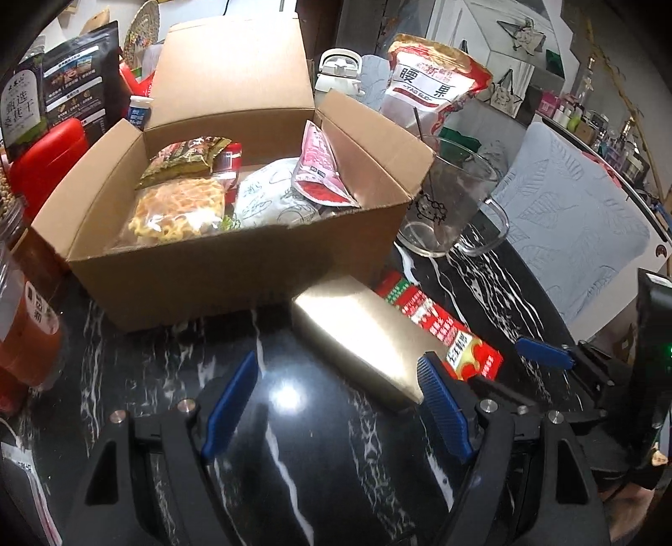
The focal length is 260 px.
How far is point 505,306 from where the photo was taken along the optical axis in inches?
9.39

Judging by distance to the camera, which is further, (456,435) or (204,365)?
(204,365)

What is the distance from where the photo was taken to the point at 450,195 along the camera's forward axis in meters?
0.196

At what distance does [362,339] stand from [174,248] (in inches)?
4.65

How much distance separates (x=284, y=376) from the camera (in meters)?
0.166

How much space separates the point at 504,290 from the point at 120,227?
16.12 inches

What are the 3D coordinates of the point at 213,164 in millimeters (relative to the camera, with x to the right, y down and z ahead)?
(-140, -138, 251)

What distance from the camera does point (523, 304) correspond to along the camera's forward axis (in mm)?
246

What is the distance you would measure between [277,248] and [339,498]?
0.522 ft

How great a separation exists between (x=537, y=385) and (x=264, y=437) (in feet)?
0.817

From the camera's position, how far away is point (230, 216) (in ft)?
0.732

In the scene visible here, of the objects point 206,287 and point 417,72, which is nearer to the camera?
point 206,287

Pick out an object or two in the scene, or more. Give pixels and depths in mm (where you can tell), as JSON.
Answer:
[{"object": "white pouch", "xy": [273, 195], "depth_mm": 205}, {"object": "black marbled counter", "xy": [294, 483], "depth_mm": 121}, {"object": "glass mug", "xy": [454, 206]}, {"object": "pink-red pouch", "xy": [319, 164], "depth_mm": 231}, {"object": "red sachet", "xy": [445, 328], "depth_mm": 198}, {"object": "tall red-and-white snack bag", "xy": [433, 93], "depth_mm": 271}]

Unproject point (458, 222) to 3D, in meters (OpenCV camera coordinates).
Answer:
(0.118, -0.058, 0.221)

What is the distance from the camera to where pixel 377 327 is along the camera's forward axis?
15.7cm

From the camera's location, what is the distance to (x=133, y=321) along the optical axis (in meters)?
0.151

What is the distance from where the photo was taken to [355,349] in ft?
0.480

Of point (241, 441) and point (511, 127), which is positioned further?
point (511, 127)
